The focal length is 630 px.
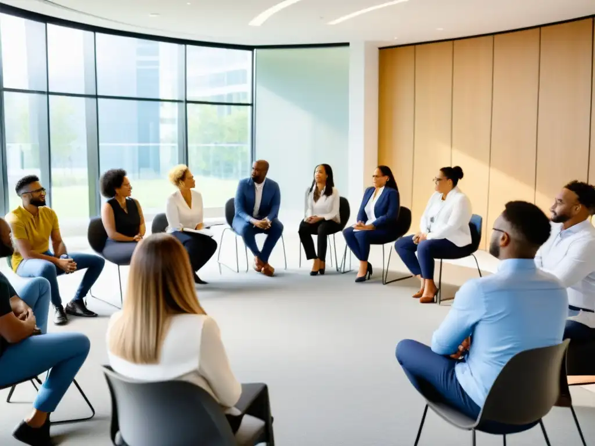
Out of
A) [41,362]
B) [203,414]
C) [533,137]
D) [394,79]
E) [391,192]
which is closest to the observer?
[203,414]

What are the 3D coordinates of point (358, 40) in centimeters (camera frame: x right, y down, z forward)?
(99, -298, 1039)

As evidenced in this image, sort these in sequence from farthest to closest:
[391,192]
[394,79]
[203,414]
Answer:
[394,79], [391,192], [203,414]

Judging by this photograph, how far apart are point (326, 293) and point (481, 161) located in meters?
4.07

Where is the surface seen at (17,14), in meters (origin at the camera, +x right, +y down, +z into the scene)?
(-3.82, -2.84, 8.64)

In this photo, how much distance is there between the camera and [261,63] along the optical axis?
1151cm

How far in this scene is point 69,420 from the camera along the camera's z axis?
352cm

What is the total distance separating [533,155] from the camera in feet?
28.9

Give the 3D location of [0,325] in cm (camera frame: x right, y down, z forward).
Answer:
(-133, 46, 286)

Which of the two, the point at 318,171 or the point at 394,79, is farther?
the point at 394,79

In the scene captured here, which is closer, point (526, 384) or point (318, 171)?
point (526, 384)

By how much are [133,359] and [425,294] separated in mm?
4592

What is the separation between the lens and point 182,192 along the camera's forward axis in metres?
6.94

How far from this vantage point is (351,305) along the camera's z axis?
20.2ft

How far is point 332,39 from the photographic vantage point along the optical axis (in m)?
10.5

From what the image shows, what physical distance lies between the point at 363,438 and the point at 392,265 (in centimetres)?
496

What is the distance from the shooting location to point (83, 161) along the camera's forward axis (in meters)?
10.4

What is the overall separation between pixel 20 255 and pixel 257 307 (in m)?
2.14

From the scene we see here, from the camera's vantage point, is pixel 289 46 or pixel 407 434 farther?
pixel 289 46

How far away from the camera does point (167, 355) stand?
2.13m

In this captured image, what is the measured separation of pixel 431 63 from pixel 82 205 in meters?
6.11

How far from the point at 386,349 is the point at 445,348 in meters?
2.14

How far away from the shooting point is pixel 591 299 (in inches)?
147
